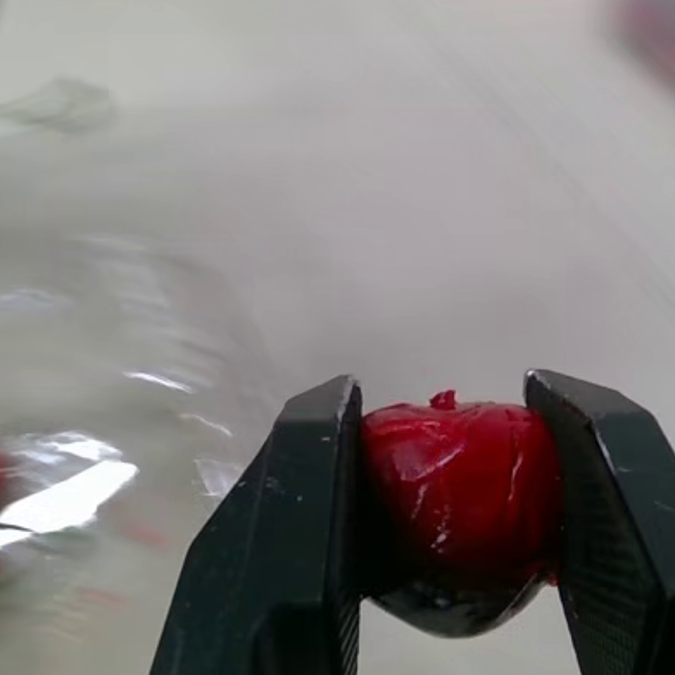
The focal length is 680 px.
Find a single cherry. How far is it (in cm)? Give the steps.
Location: (460, 494)
Opposite edges: (461, 404), (461, 636)
Span in the image = 636 - 404 = 232 px
Real span ~ 2.8 cm
Depth = focal length * real span / span in the image = 680 * 2.8 / 232 = 8.2 cm
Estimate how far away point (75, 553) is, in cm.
23.3
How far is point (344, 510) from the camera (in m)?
0.066
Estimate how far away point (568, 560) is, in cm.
7.8
